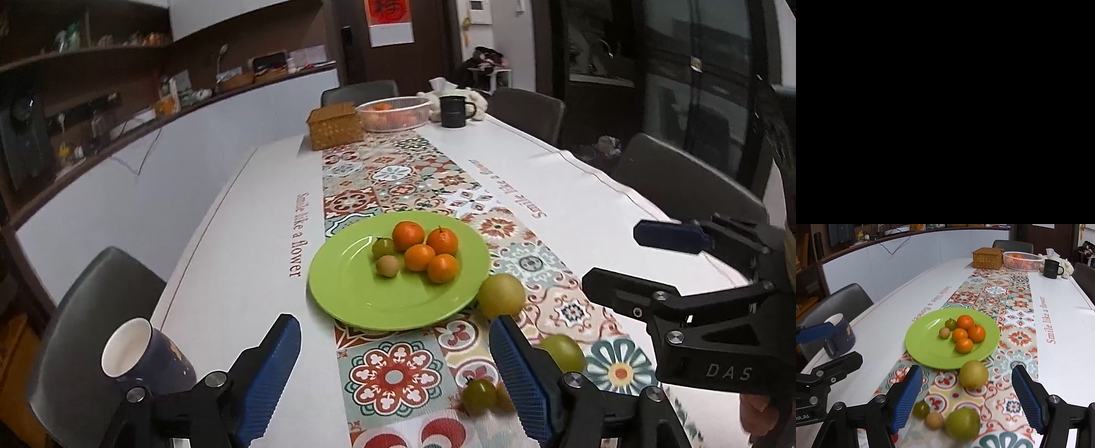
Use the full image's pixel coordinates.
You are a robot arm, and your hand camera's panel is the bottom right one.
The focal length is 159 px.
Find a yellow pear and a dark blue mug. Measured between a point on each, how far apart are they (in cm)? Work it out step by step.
Yellow pear: pixel (974, 375), depth: about 24.2 cm
Dark blue mug: pixel (839, 335), depth: about 30.4 cm
Difference across the image: about 33.8 cm
Depth difference = 30.4 - 24.2 = 6.2 cm
Straight-line distance = sqrt(difference across the image^2 + depth difference^2) = sqrt(33.8^2 + 6.2^2) = 34.4 cm
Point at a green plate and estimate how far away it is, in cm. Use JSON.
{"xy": [924, 345], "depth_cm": 35.0}
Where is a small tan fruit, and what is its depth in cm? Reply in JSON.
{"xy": [944, 332], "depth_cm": 36.1}
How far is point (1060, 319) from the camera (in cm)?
43.1
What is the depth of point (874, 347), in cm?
35.4
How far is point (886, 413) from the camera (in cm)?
6.6
